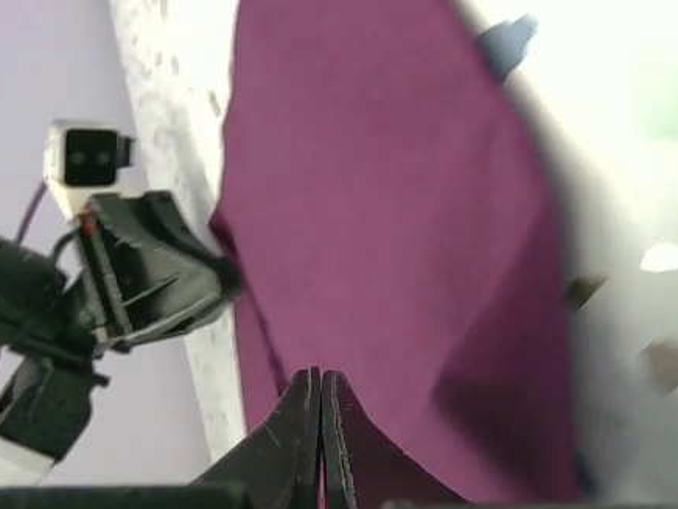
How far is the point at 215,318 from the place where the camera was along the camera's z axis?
15.45 inches

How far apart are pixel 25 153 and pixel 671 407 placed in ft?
2.36

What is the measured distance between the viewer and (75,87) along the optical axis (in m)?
0.69

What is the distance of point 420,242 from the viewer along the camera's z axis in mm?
164

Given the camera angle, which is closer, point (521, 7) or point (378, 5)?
point (521, 7)

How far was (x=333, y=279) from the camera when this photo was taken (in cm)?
23.0

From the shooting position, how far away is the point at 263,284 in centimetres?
32.1

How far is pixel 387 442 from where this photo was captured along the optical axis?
0.316ft

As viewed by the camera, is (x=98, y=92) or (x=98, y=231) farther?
(x=98, y=92)

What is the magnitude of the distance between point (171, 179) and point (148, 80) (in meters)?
0.08

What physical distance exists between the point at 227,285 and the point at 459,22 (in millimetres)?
249

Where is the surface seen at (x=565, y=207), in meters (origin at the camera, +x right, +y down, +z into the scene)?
(0.042, -0.009, 0.116)

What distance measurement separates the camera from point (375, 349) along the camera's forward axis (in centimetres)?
20.9

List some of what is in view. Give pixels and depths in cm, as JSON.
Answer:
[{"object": "cloth", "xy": [378, 190], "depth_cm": 18.1}]

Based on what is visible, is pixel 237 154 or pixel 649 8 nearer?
pixel 649 8

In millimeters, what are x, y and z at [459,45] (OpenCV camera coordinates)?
(25, -43, 131)

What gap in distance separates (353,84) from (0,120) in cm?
61.7

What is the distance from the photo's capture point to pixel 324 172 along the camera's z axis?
0.21 m
